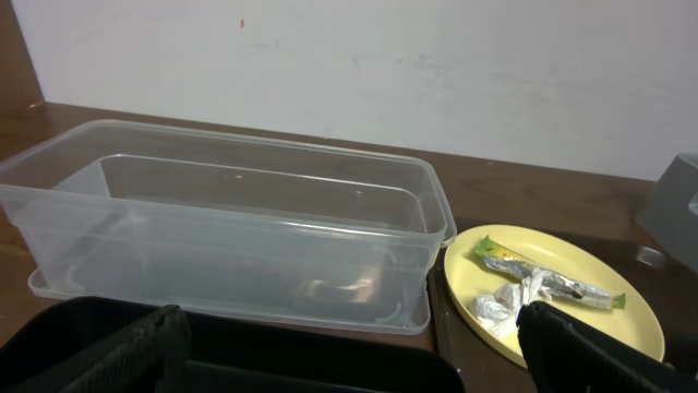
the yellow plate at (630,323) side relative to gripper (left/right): right
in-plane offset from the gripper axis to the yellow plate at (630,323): 25 cm to the right; 17 cm down
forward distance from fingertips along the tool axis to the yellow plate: 16 cm
